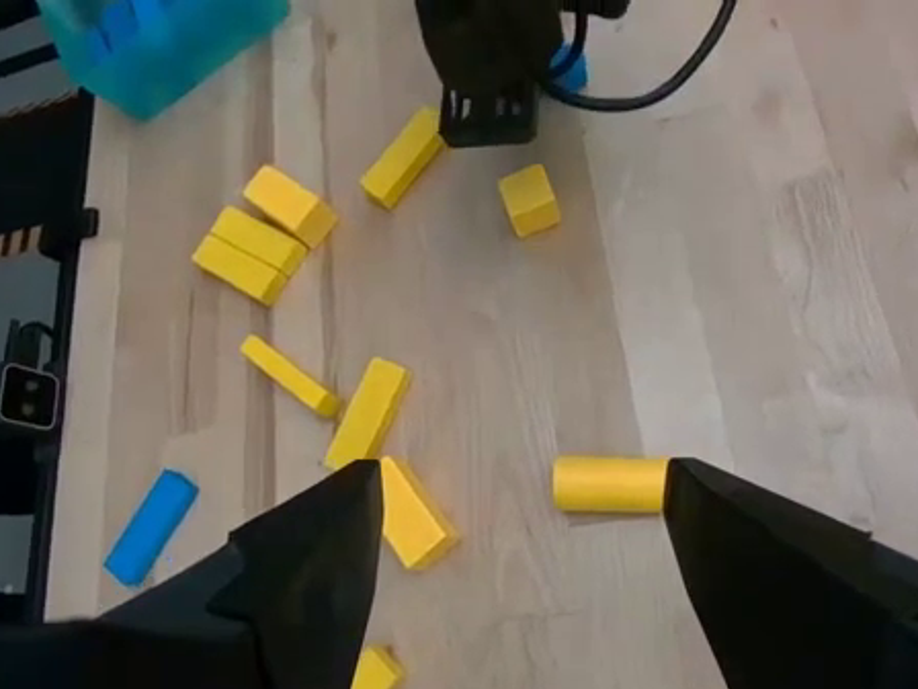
Swinging the camera left or right would put the short yellow block at (279, 195) closer to the centre of view. Which is it?
Left.

If a perception system reported the blue block at (173, 493)'s side relative to the gripper in the camera view with left and right swapped by a bug, which side would it report, right or left?
Right.

In a selfie-style mirrored version of this photo, is the blue block at (173, 493) on the right side?
Yes.

If the image were displayed upside down on a monitor, which of the short yellow block at (279, 195) or the blue block at (173, 493) would a viewer see further down the screen?
The short yellow block.

Which way does the short yellow block at (279, 195) travel if it's shoved inward, toward the photo's middle, left or right?
Right.

